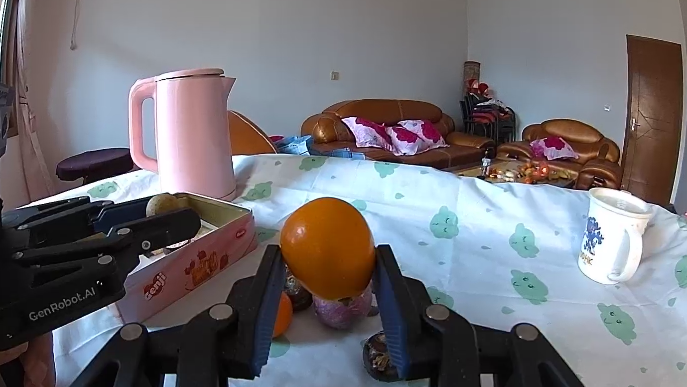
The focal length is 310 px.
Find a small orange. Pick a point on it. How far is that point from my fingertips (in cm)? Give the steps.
Where the fingertips would meet: pixel (328, 258), depth ≈ 12.9 cm
Small orange: pixel (326, 237), depth ≈ 10.5 cm
Ahead = object depth - fingertip depth = 10.5 - 12.9 = -2.4 cm
Right of the fingertips ≈ -0.1 cm
Down from the fingertips ≈ -1.5 cm
Straight-line distance = √(ahead² + right² + down²) = √((-2.4)² + (-0.1)² + (-1.5)²) = 2.8 cm
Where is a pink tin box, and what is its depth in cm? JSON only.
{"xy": [163, 278], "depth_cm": 23.4}
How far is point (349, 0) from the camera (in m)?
2.950
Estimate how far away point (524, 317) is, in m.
0.213
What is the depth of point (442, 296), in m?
0.262
